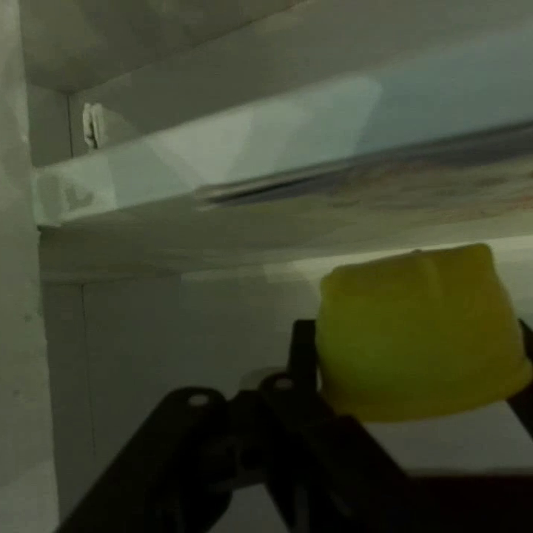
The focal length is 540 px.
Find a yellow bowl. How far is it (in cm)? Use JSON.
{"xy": [420, 340], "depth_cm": 12.4}
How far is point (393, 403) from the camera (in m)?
0.126
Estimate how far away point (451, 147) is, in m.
0.116
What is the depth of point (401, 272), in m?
0.132
